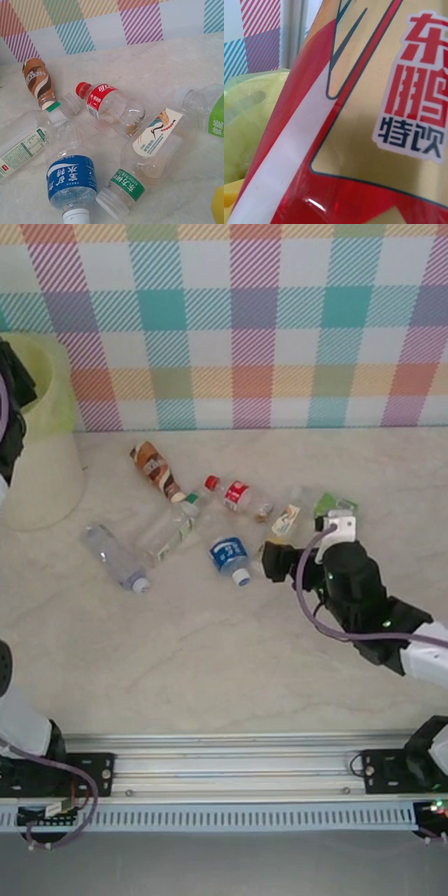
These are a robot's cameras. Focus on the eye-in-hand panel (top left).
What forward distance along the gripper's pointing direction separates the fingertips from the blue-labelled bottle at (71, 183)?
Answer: 13.2 cm.
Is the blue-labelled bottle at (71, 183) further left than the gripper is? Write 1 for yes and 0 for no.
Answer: 1
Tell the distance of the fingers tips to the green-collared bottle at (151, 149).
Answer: 17.8 cm.
